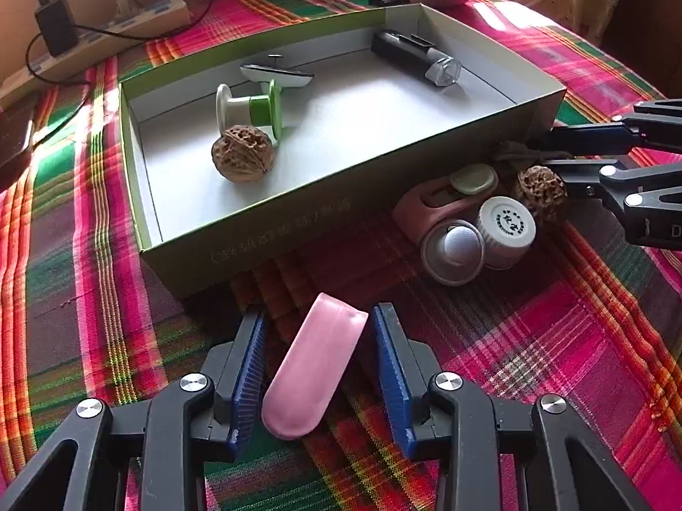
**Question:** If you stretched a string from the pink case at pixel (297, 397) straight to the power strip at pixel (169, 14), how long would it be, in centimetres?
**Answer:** 39.9 cm

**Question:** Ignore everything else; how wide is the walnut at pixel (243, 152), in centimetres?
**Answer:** 3.0 cm

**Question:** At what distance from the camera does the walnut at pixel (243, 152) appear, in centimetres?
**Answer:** 15.6 cm

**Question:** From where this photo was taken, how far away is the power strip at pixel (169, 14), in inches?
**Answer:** 12.7 in

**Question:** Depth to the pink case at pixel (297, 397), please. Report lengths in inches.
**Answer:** 3.6 in

